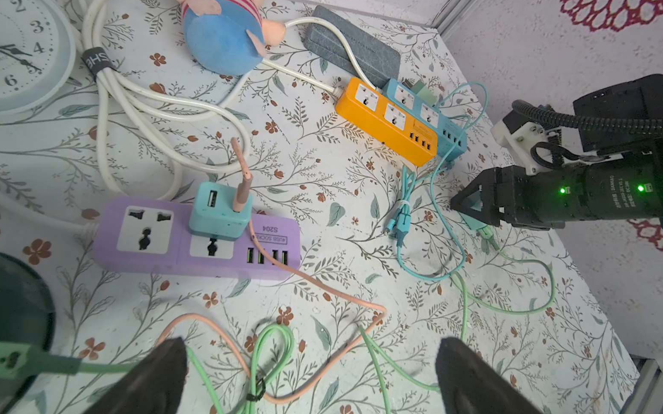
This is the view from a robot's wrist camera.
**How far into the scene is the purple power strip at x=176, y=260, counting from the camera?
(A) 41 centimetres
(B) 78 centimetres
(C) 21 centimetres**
C

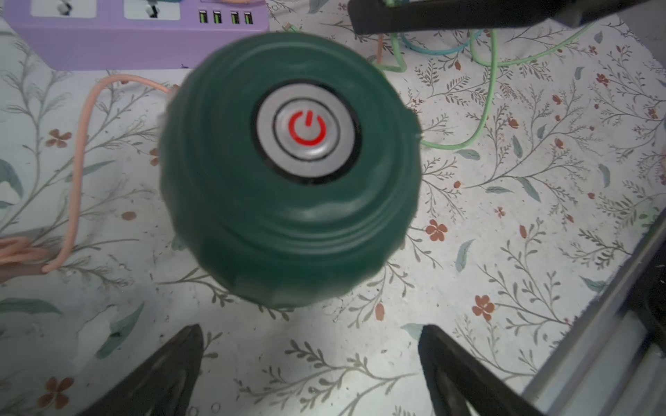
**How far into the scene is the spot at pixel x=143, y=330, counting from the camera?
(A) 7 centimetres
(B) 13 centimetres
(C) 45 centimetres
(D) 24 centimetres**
B

